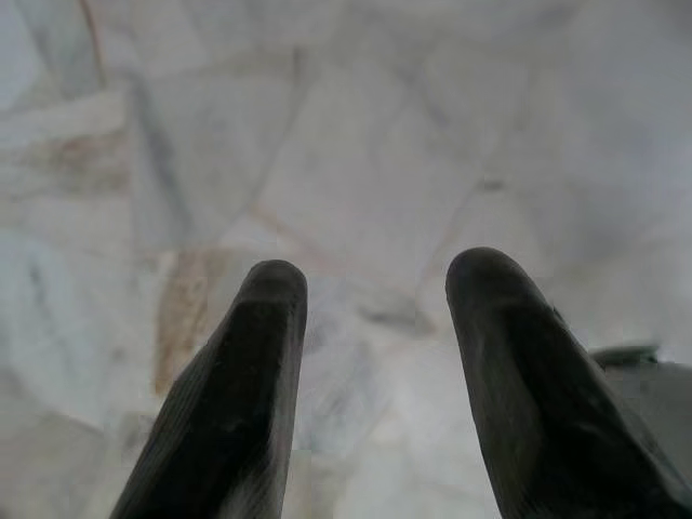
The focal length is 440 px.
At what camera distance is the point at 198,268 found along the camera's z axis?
0.80 metres

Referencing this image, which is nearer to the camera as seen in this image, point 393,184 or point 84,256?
point 393,184

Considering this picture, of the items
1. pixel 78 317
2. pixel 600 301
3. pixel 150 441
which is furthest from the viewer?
pixel 78 317

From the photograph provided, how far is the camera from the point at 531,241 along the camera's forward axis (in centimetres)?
63.9

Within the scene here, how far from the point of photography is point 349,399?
0.70 m

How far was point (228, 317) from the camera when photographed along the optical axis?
0.240 ft

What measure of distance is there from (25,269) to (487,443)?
3.497 feet

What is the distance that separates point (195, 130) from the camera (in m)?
0.82

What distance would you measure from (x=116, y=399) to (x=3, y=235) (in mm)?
431

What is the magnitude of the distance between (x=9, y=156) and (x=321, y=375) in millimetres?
810

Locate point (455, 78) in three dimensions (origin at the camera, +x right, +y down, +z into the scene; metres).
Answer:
(0.184, -0.312, 0.756)

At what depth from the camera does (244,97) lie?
807 millimetres

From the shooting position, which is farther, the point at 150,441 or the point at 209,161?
the point at 209,161

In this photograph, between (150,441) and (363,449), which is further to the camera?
(363,449)

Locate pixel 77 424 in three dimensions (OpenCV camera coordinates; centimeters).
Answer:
(-53.4, 32.5, 85.9)

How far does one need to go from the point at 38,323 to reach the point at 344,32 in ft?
2.70

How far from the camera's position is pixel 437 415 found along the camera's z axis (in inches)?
26.20

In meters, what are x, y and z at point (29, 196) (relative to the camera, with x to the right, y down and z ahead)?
(-0.659, -0.130, 0.902)

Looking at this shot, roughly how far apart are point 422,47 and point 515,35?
166 millimetres

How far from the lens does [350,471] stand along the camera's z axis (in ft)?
2.31

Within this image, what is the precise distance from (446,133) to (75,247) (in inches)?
29.06

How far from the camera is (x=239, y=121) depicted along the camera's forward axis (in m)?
0.81

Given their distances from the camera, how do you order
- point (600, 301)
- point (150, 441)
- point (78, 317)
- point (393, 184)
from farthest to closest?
point (78, 317) > point (393, 184) > point (600, 301) > point (150, 441)
